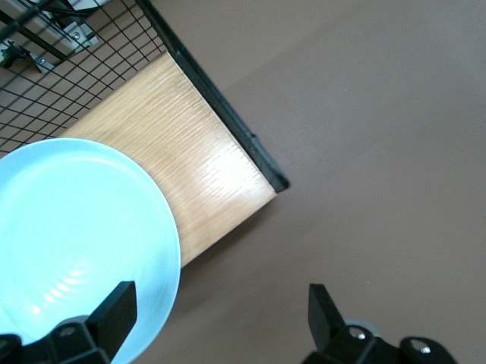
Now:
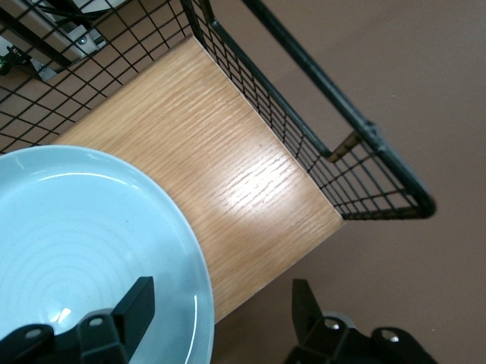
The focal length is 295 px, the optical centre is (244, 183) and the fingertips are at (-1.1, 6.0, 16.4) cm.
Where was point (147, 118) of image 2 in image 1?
[133, 116]
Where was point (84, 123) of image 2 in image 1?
[85, 120]
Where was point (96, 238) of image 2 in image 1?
[98, 207]
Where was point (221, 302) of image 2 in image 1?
[188, 251]
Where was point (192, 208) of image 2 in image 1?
[167, 184]
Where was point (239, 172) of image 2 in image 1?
[201, 157]
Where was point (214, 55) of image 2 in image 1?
[182, 69]
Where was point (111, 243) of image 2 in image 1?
[109, 210]
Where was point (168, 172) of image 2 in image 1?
[149, 157]
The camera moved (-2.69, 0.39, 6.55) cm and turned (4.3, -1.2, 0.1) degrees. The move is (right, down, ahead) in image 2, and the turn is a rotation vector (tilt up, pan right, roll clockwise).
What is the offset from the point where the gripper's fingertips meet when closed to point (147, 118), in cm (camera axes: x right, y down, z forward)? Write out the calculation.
In image 1: (133, 116)
Lens distortion: small
With the camera's turn undone = (133, 116) rotated by (-4.3, 1.2, -0.1) degrees = (141, 140)
Shift in y = 140 - 118 = 22 px
Pixels from centre = 140 - 183 = -43 px
Depth = (focal length * move down - pixels from centre * move ahead) / shift = (295 * 0.39 - (-43) * 6.55) / 22 = (115.05 - (-281.65)) / 22 = 396.7 / 22 = 18.0 cm
Right of the camera = (x - centre x) * depth / focal length = (147 - 244) * 18.0 / 295 = -5.9 cm
Down from the camera = (y - centre y) * depth / focal length = (118 - 183) * 18.0 / 295 = -4.0 cm
From the fingertips = (right, down, depth) - fingertips = (-5.9, -4.0, 18.0) - (-1.1, 6.0, 16.4) = (-4.8, -10.0, 1.6) cm
If I closed now, would that point be between the fingertips? no
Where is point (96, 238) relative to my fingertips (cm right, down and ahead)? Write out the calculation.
In image 1: (98, 207)
Lens distortion: small, but the parallax is too slight for a reliable depth
Depth: about 17.4 cm
Right of the camera: about -8.9 cm
Down from the camera: about 3.3 cm
From the fingertips = (right, down, depth) - fingertips = (-8.9, 3.3, 17.4) - (-1.1, 6.0, 16.4) = (-7.8, -2.7, 1.0) cm
If I closed now, would that point be between the fingertips? no
